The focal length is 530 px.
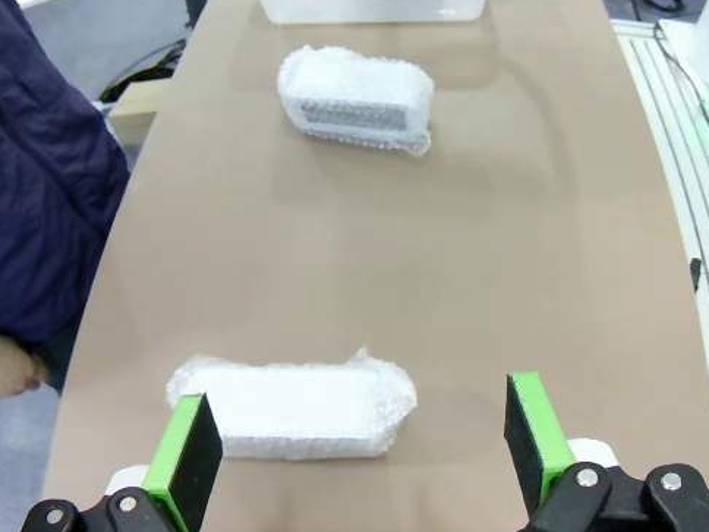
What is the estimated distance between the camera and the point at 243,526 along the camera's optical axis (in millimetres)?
385

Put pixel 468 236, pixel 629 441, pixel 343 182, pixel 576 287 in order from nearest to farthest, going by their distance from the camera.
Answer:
pixel 629 441, pixel 576 287, pixel 468 236, pixel 343 182

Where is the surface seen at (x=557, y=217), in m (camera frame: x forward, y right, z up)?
(0.493, 0.198, 0.046)

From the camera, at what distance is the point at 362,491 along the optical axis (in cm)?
39.3

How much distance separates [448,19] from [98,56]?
2.15 meters

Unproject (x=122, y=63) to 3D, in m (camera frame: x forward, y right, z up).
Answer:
(2.133, -1.054, 0.909)

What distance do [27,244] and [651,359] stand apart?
0.66 meters

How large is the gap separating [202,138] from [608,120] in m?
0.47

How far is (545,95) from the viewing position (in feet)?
1.87

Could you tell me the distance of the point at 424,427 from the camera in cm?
41.2

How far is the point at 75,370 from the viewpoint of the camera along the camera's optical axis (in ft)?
1.52

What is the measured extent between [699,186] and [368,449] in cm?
61.5

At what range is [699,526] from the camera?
0.07 meters

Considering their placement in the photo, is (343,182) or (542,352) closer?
(542,352)

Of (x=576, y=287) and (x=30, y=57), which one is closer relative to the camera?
(x=576, y=287)

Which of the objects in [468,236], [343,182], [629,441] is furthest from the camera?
[343,182]

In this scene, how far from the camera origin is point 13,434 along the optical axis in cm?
141.3

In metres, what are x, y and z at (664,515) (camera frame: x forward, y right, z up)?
(0.080, 0.057, -0.047)

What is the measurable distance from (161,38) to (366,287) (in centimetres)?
218.8

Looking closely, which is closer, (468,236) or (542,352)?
(542,352)

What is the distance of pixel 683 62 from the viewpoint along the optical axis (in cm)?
75.1

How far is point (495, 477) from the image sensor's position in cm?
38.7

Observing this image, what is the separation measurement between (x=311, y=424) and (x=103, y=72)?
2.31 metres
